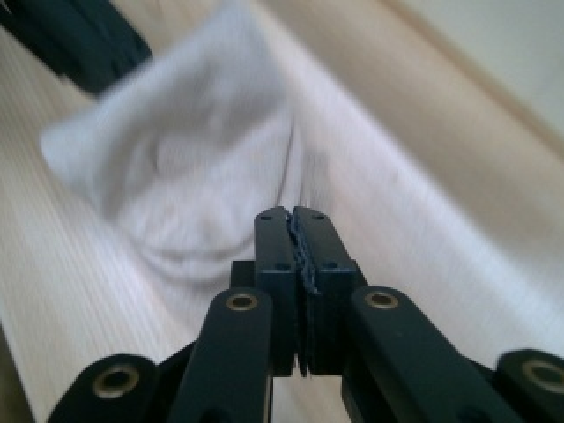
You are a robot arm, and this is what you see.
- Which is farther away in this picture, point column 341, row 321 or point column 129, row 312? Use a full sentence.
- Between point column 129, row 312 and point column 341, row 321, the one that lies farther from the camera is point column 129, row 312.
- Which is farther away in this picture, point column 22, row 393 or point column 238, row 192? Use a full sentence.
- Between point column 238, row 192 and point column 22, row 393, the one that lies farther from the camera is point column 22, row 393.
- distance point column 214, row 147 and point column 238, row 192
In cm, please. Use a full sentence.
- Going straight from point column 214, row 147 to point column 238, row 192 covers 1.8 centimetres.
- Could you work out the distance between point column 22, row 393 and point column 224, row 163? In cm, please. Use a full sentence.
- A string stretched from point column 22, row 393 to point column 224, row 163 would measure 14.6 centimetres.
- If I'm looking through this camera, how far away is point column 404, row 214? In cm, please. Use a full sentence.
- Point column 404, row 214 is at a depth of 14.5 centimetres.
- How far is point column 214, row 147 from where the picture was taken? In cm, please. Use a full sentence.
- The photo places point column 214, row 147 at a depth of 12.7 centimetres.
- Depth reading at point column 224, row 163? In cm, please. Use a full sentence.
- Point column 224, row 163 sits 12.7 centimetres from the camera.
